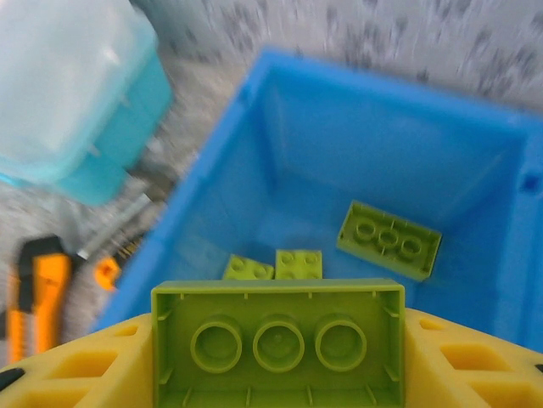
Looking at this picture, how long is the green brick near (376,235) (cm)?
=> My estimate is 6.3 centimetres.
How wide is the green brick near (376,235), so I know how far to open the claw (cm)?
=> My estimate is 3.5 centimetres.
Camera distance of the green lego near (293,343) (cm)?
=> Looks like 8.0 centimetres.
